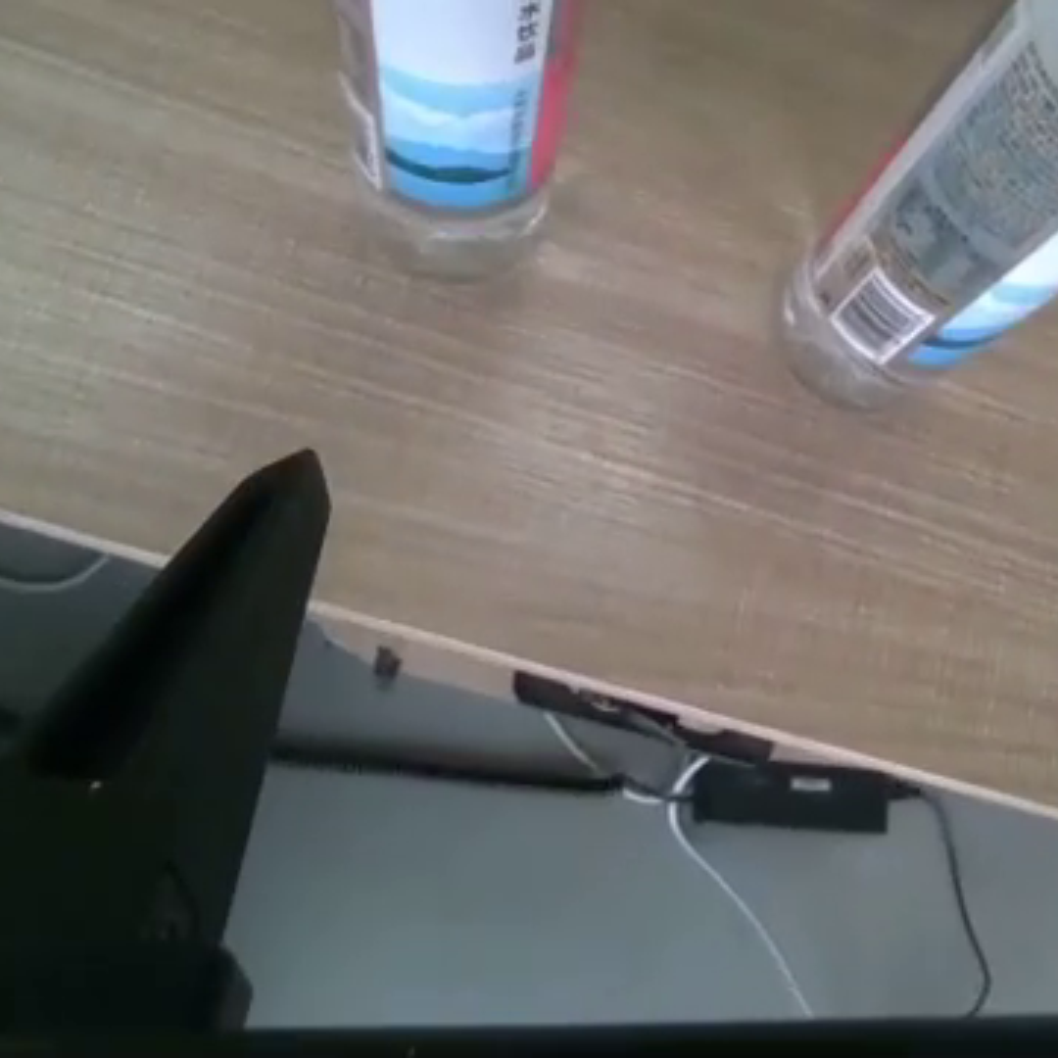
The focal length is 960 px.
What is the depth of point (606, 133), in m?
0.330
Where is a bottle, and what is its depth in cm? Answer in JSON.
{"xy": [454, 63], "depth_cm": 20.0}
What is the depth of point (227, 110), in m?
0.304
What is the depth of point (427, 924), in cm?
93.3
